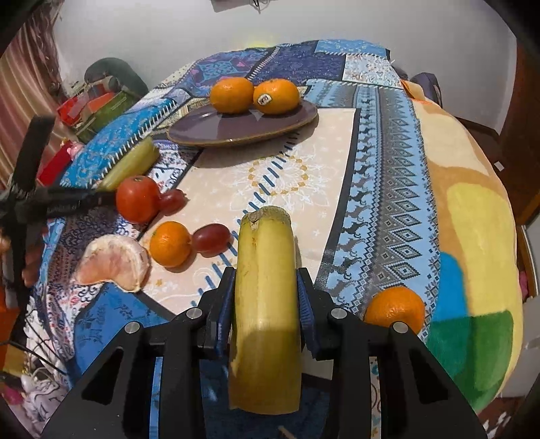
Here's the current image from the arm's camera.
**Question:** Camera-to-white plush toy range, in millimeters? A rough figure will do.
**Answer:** I can't answer that: there isn't a white plush toy in the photo.

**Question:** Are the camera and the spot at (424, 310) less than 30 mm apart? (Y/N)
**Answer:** N

